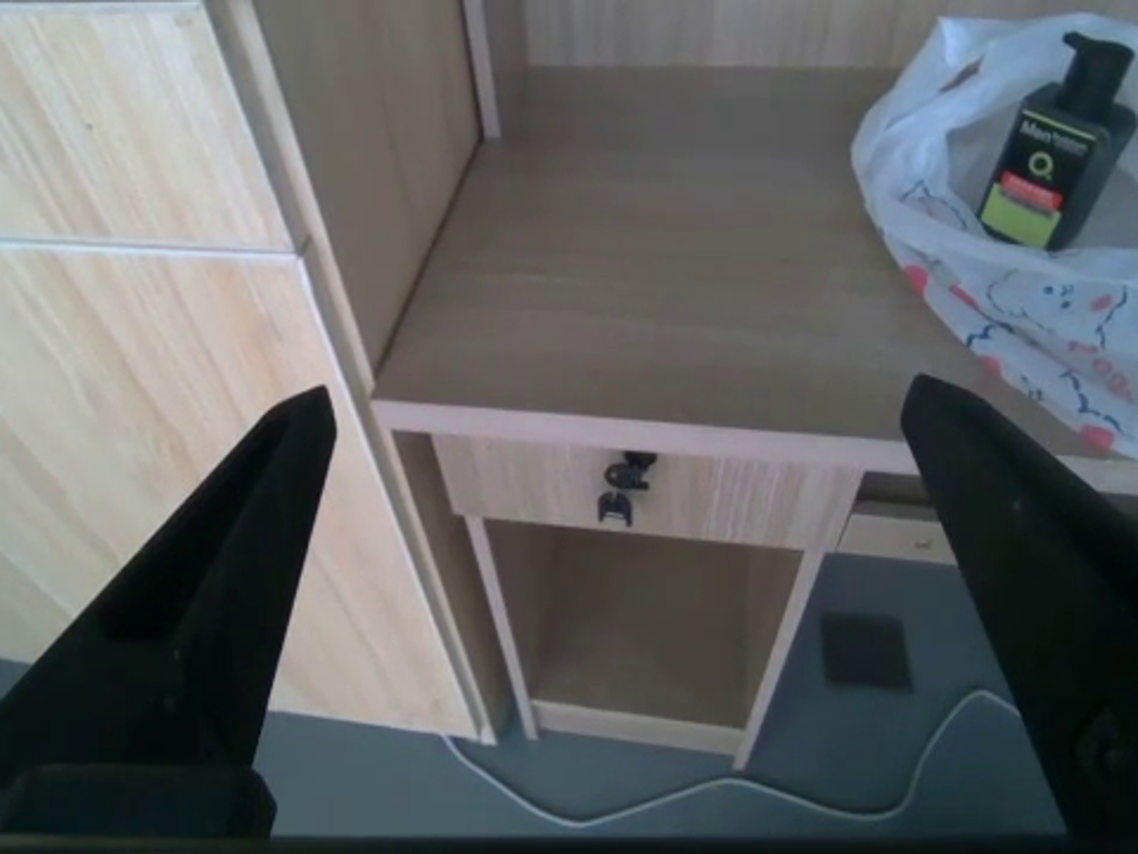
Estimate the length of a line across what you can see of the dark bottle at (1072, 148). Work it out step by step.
Actual size ~ 6.3 cm
Opposite edges: (1017, 118), (1110, 169)
Size in pixels = sqrt((1110 - 1017)**2 + (169 - 118)**2) = 106 px
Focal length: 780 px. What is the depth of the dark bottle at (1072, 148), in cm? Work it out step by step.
Distance from the camera = focal length * actual size / size in pixels = 780 * 6.3 / 106 = 46.4 cm
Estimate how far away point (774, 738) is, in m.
0.922
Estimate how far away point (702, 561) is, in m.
0.959
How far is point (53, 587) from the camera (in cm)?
72.4
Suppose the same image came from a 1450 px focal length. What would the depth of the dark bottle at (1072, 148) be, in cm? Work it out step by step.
Distance from the camera = focal length * actual size / size in pixels = 1450 * 6.3 / 106 = 86.2 cm
